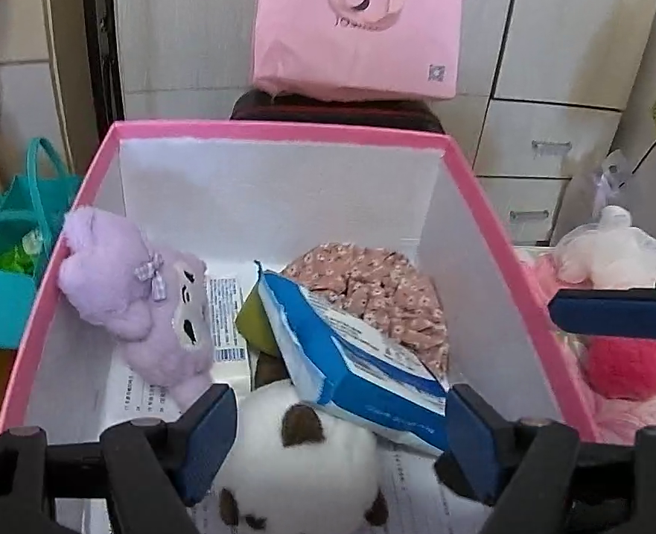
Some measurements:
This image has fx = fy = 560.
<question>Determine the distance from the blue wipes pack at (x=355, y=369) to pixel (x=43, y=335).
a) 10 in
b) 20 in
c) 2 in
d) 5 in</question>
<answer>d) 5 in</answer>
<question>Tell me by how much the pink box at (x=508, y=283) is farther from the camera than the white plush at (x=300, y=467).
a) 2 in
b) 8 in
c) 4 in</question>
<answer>a) 2 in</answer>
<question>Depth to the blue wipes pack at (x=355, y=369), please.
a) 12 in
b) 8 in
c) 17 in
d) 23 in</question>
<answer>b) 8 in</answer>
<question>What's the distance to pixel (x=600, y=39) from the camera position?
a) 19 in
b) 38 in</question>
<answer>b) 38 in</answer>
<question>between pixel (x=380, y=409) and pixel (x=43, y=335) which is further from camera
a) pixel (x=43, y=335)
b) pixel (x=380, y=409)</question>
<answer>b) pixel (x=380, y=409)</answer>
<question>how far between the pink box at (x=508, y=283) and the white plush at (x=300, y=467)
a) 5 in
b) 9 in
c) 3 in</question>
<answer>a) 5 in</answer>
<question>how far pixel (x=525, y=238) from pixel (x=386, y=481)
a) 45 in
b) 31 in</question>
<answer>a) 45 in</answer>
